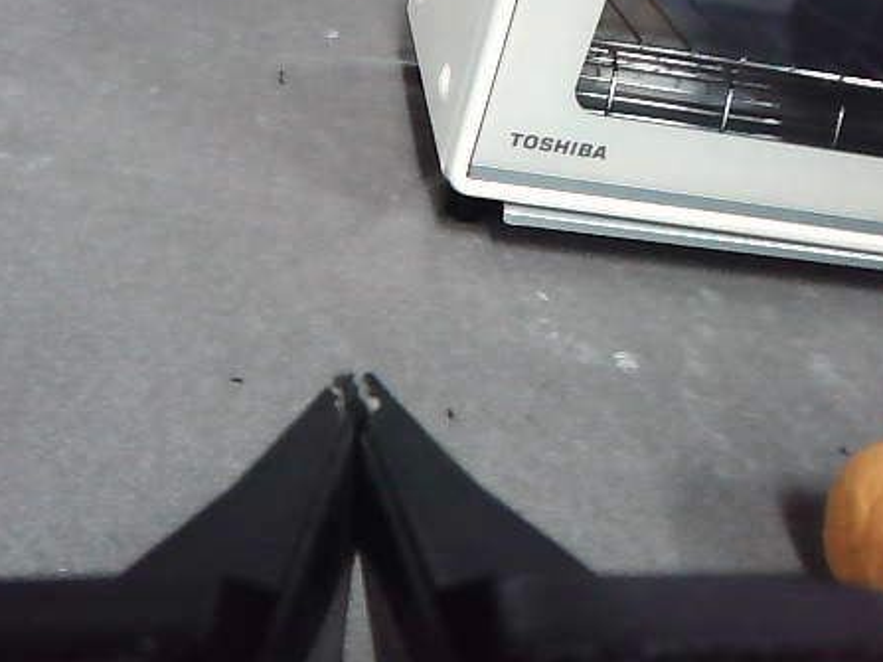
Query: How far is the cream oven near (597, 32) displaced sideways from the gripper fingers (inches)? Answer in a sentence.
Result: With respect to the gripper tips, the lateral displacement of the cream oven near (597, 32) is 3.6 inches to the right.
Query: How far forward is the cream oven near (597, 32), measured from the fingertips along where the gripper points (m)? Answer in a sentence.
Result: The along-axis distance from the fingertips to the cream oven near (597, 32) works out to 0.242 meters.
